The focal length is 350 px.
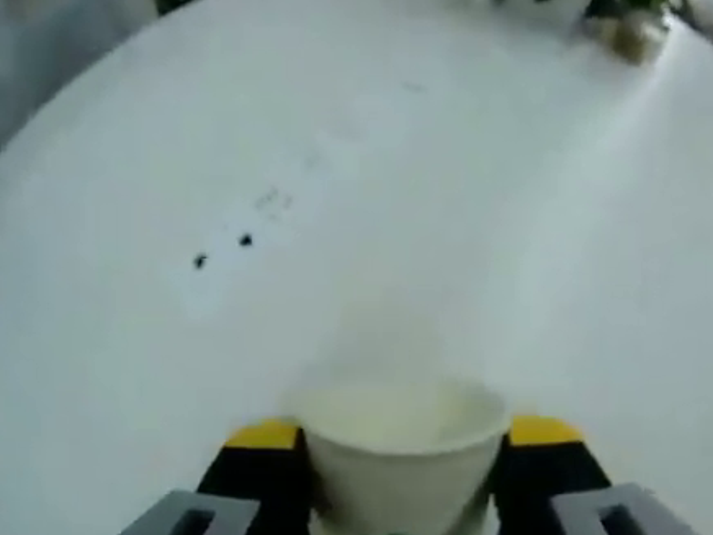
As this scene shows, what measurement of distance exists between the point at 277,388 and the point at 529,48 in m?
0.465

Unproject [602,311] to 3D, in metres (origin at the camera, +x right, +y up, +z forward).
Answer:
(0.155, -0.028, 0.180)

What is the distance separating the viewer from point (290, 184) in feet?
0.778

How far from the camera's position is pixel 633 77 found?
332 mm

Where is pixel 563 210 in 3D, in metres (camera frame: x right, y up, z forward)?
(0.148, 0.042, 0.218)

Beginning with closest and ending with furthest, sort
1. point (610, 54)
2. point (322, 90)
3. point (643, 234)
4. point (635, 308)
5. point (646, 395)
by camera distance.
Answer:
point (646, 395) < point (635, 308) < point (643, 234) < point (322, 90) < point (610, 54)

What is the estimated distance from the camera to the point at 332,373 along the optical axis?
17.5 cm

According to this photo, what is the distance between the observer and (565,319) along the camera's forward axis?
180 millimetres

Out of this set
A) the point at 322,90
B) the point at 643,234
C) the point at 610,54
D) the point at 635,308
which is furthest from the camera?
the point at 610,54

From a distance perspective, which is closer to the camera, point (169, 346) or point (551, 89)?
point (169, 346)

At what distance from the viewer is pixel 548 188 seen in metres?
0.227

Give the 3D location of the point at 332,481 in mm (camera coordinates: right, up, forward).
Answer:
(-8, -58, 82)

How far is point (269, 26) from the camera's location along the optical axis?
0.384 meters

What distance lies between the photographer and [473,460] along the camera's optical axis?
0.245ft

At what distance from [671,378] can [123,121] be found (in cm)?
55.4

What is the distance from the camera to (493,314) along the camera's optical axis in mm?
185

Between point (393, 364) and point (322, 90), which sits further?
point (322, 90)

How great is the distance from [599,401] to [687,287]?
0.139 metres

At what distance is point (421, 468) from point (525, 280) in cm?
15.5

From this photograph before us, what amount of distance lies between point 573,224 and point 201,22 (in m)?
0.609

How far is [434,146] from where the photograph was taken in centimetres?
24.9

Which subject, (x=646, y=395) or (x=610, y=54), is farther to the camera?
(x=610, y=54)

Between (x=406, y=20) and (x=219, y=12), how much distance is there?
0.334 metres
